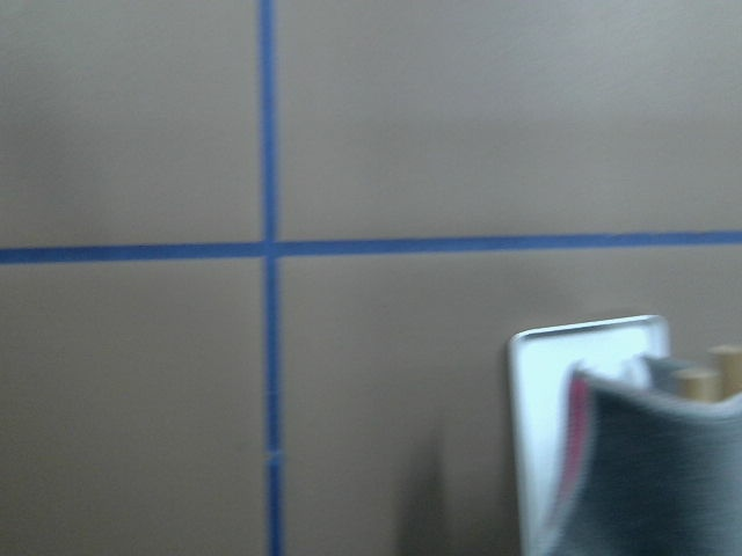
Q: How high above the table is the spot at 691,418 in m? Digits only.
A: 0.139
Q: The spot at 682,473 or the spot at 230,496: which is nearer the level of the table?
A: spot at 230,496
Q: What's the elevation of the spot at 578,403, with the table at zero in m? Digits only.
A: 0.085
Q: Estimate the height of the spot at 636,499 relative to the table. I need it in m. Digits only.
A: 0.117
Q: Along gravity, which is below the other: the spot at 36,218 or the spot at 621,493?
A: spot at 36,218
